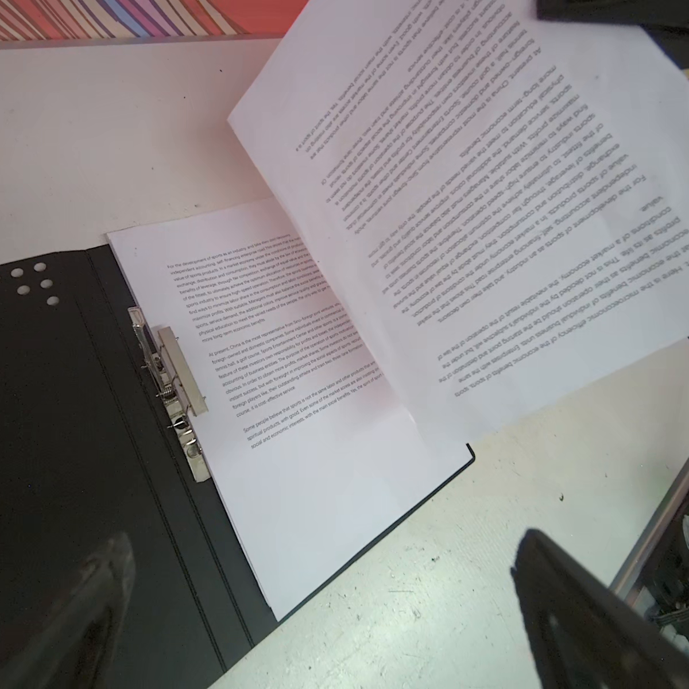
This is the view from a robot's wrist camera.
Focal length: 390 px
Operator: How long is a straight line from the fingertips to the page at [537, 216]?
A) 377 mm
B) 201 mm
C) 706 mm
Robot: B
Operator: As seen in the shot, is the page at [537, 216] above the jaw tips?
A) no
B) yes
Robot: B
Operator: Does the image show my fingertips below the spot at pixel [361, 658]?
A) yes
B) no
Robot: B
